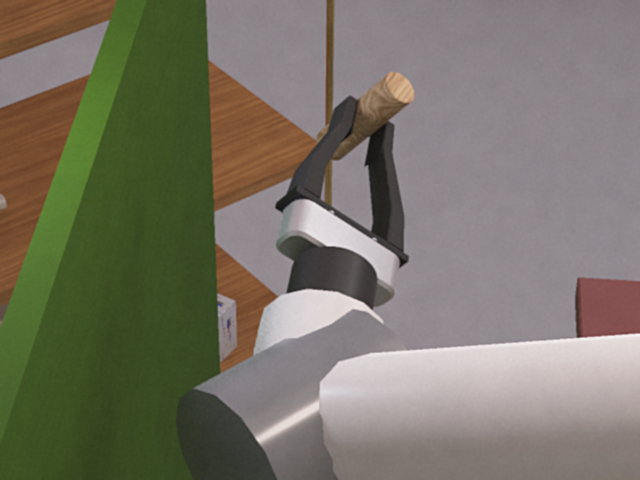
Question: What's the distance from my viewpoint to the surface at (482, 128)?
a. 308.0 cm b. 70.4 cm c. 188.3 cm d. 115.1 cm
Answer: a.

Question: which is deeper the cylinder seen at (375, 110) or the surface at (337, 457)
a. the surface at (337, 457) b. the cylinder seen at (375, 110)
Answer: b.

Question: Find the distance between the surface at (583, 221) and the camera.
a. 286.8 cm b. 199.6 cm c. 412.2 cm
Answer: a.

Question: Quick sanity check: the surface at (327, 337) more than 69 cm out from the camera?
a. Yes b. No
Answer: a.

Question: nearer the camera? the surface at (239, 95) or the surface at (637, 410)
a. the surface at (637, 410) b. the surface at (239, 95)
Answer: a.

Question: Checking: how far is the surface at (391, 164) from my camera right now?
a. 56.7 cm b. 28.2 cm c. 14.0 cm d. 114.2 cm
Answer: d.

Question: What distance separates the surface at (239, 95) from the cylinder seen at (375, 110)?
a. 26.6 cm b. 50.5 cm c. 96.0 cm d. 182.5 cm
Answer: c.

